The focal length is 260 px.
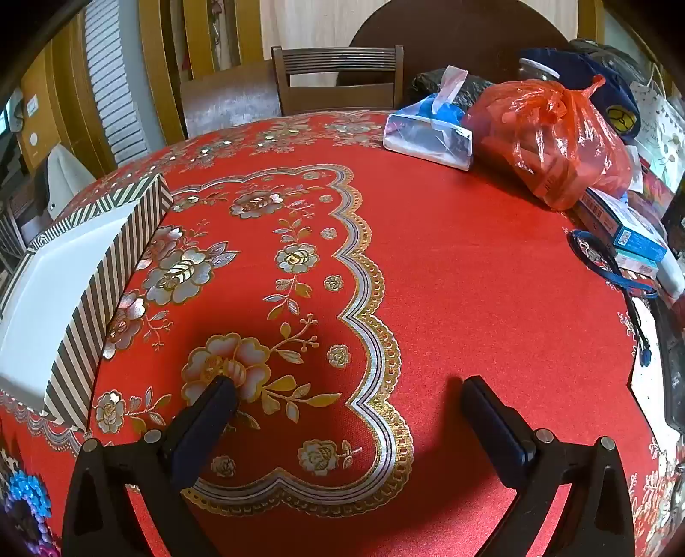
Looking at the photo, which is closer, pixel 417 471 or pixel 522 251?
pixel 417 471

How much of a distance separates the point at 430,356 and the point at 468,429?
4.0cm

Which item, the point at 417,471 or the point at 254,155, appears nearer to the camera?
the point at 417,471

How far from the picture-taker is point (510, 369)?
115mm

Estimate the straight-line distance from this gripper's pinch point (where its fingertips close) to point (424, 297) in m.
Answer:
0.060

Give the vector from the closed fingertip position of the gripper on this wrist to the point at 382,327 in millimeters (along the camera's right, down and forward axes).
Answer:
(18, -25, 2)

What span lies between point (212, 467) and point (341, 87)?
86.5 cm

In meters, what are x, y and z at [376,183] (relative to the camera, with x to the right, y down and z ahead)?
(0.028, -0.107, 0.217)

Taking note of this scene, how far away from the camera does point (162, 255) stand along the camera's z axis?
0.169 m

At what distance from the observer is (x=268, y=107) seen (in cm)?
63.8

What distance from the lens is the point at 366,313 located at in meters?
0.137

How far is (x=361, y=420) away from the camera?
0.345 feet

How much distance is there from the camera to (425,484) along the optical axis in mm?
87

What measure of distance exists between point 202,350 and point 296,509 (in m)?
0.091

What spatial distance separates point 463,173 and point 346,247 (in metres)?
0.179

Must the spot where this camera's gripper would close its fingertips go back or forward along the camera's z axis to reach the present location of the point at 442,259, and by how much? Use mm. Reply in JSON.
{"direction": "forward", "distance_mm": 31}

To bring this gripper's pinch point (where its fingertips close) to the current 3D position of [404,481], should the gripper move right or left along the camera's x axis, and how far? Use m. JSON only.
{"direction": "right", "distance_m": 0.023}

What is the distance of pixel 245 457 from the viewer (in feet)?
0.308

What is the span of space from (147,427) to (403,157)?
12.72 inches

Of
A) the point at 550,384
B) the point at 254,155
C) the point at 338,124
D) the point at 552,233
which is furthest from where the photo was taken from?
the point at 338,124

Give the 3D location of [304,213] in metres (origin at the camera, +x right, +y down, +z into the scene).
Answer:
(-0.031, -0.069, 0.190)

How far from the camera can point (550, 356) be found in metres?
0.117

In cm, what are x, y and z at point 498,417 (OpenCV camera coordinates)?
(5.4, 4.0, 7.5)

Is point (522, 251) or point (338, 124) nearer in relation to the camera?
point (522, 251)

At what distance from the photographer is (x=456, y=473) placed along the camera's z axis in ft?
0.291

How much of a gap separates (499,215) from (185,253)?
259 mm

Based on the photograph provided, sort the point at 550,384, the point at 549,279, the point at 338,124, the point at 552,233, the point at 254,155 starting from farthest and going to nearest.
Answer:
the point at 338,124
the point at 254,155
the point at 552,233
the point at 549,279
the point at 550,384
